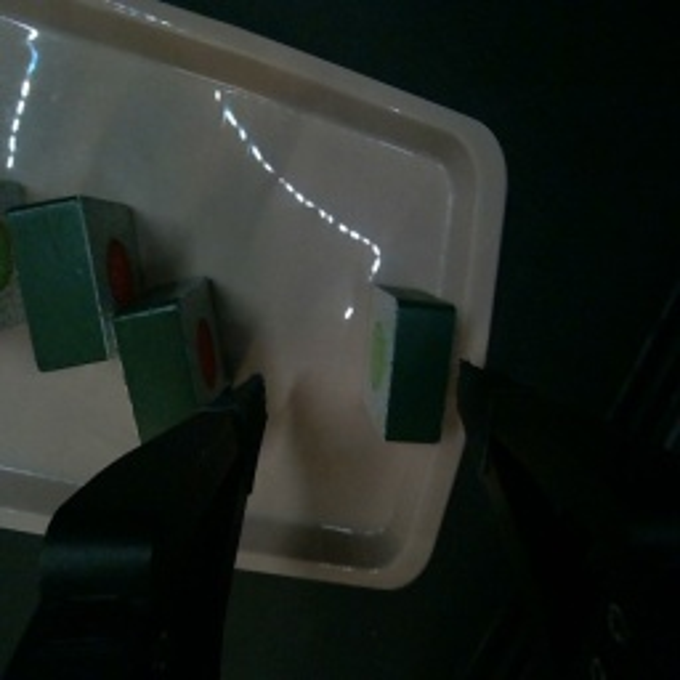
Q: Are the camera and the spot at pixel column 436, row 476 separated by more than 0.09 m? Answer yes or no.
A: Yes
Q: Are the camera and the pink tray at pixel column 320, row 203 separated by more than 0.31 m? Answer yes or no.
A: No
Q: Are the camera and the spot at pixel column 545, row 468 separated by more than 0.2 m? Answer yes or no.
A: No
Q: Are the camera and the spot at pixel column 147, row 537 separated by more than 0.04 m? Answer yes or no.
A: Yes
